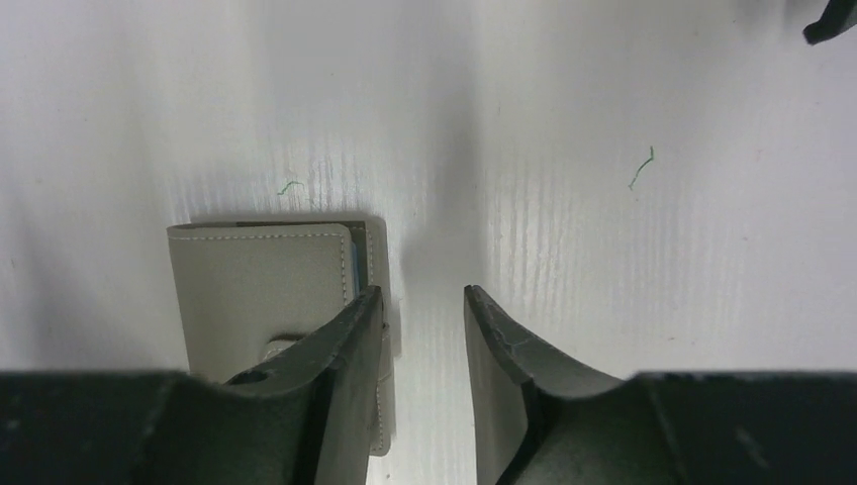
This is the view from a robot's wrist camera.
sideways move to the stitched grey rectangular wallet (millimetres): 61 to the left
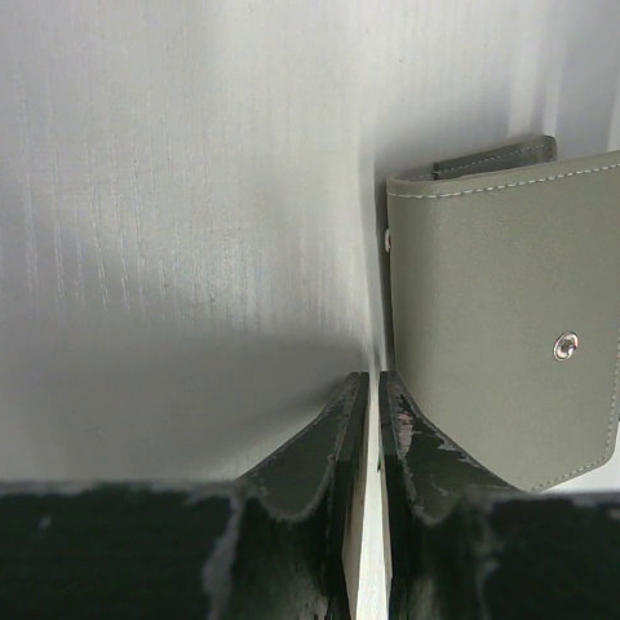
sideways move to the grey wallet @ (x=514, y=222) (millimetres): 36 to the right
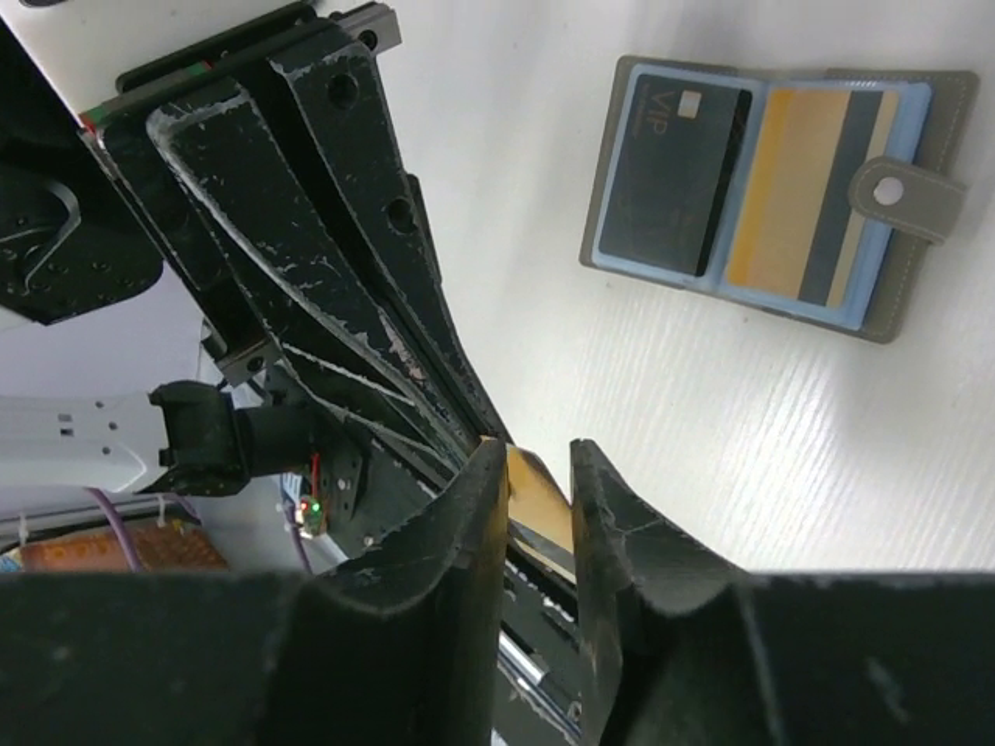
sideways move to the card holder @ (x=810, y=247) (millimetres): 114 to the right
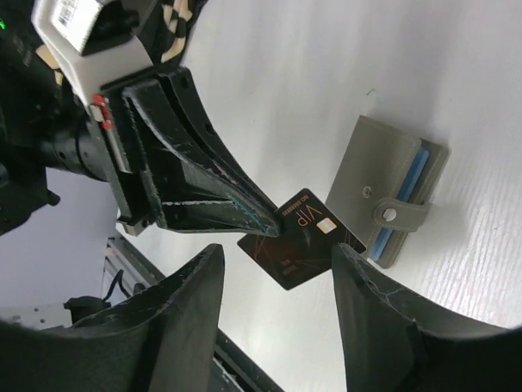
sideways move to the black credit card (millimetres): 9 to the right
